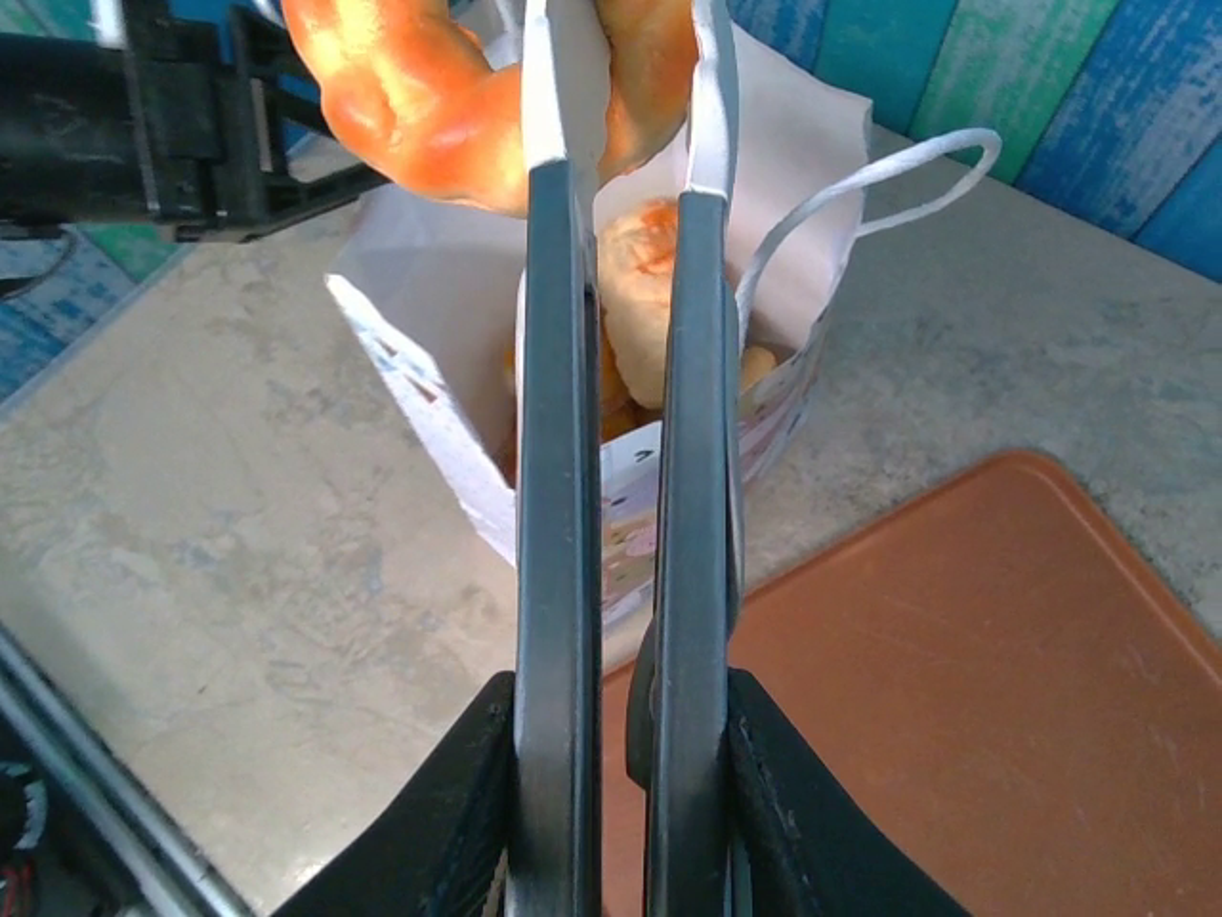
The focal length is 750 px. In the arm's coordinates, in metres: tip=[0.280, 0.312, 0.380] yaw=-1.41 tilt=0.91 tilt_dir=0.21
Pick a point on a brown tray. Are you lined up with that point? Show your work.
Brown tray: at (995, 673)
Spot straight below the gripper: (622, 709)
Gap right in the picture ≈ 0.191 m
Gap up in the picture ≈ 0.054 m
Picture right, in the arm's axes = (cos(yaw), sin(yaw)) = (cos(-1.41), sin(-1.41)) = (0.160, -0.987)
Picture up, in the arm's axes = (-sin(yaw), cos(yaw)) = (0.987, 0.160)
Move = gap right · picture right + gap up · picture up = 0.191 · (0.160, -0.987) + 0.054 · (0.987, 0.160) = (0.084, -0.180) m
Goal = tip + move = (0.280, 0.312) + (0.084, -0.180) = (0.364, 0.132) m
Distance to move = √(0.084² + (-0.180)²) = 0.199 m
Lined up (within 0.02 m)? 0.199 ≥ 0.02, so no
